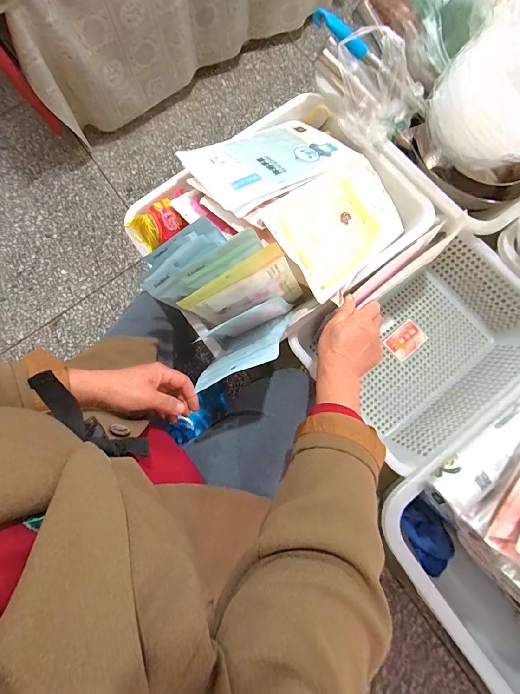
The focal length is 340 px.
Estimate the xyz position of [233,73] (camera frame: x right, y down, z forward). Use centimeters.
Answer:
(-10.5, -110.4, 122.6)

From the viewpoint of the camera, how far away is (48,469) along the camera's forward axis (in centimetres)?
24.5

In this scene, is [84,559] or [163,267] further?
[163,267]

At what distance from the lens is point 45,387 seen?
327 mm

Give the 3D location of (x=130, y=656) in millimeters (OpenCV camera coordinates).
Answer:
(-63, 143, 182)

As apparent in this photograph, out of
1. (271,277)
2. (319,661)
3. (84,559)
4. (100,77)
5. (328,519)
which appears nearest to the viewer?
(84,559)

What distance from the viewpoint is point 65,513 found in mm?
213

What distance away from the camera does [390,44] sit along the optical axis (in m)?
0.497

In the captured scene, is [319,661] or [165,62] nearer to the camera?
[319,661]

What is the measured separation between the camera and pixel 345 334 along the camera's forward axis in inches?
19.18

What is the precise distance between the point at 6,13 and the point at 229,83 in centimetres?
80.0

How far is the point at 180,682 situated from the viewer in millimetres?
196

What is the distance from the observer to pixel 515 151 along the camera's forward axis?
516 mm

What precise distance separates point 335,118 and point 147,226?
398 mm

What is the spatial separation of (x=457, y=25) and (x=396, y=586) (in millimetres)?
1301

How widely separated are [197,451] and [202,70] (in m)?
1.410

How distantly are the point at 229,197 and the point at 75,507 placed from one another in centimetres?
43.8

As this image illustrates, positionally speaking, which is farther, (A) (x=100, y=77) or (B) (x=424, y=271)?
(A) (x=100, y=77)

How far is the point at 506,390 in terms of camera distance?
0.573 meters

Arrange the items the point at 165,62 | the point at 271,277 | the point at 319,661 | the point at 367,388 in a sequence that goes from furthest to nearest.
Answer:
the point at 165,62 > the point at 367,388 > the point at 271,277 > the point at 319,661

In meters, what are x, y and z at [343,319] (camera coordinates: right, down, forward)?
(0.116, -0.046, 0.503)

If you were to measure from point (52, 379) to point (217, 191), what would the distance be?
1.172ft

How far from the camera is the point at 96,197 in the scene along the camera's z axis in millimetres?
1132
